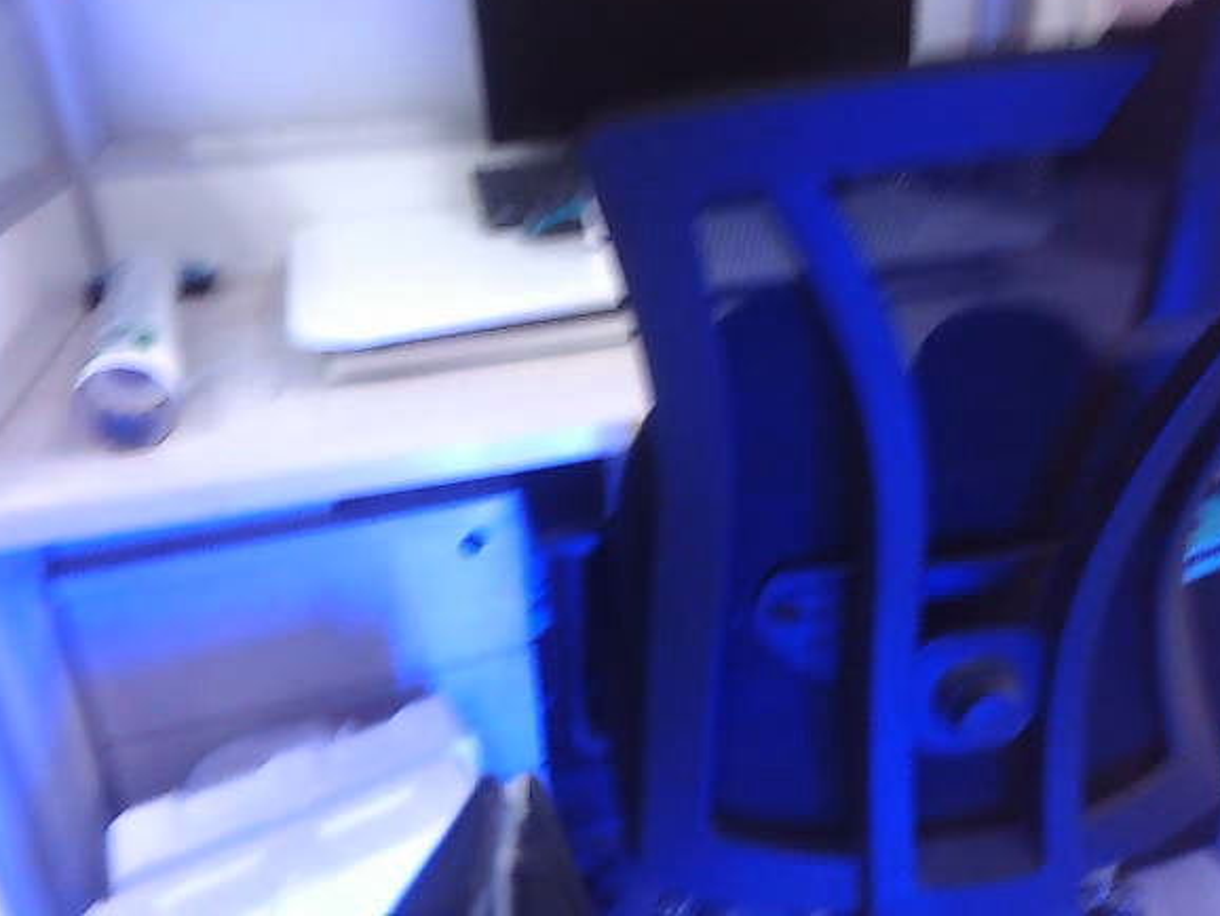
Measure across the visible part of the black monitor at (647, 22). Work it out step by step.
Physical span ≈ 50.7 cm
Edge pixels: (480, 22), (908, 22)
Span in the image = 908 - 480 = 428 px
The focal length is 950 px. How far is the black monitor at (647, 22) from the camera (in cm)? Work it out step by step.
Depth = focal length × physical span / span in the image = 950 × 50.7 / 428 = 112.5 cm
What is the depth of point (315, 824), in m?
0.659
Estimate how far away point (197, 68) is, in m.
1.170
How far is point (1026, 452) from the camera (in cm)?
55.1
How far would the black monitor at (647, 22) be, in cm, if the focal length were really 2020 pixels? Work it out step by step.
Depth = focal length × physical span / span in the image = 2020 × 50.7 / 428 = 239.3 cm
